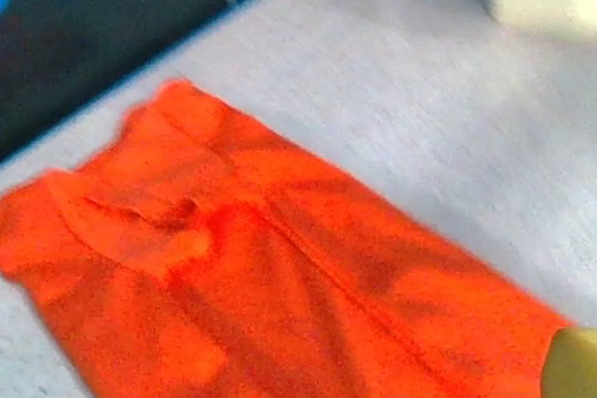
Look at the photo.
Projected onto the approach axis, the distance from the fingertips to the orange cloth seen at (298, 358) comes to 24 centimetres.
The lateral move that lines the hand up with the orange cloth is 5 centimetres right.
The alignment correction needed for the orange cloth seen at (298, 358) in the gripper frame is 5 centimetres right and 25 centimetres down.
